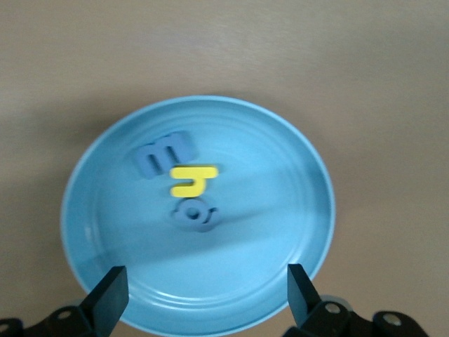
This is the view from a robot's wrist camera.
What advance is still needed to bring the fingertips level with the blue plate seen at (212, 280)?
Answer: Roughly 0.063 m.
